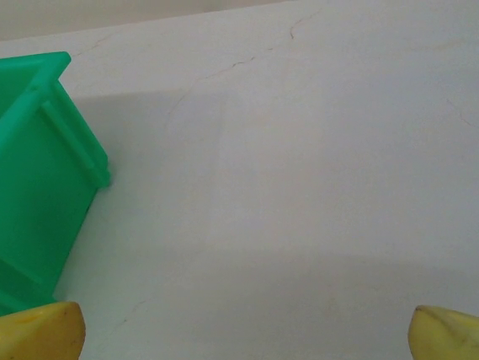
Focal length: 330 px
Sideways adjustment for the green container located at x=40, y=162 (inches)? left by 4.1
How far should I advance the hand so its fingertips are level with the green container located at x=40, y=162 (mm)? 87
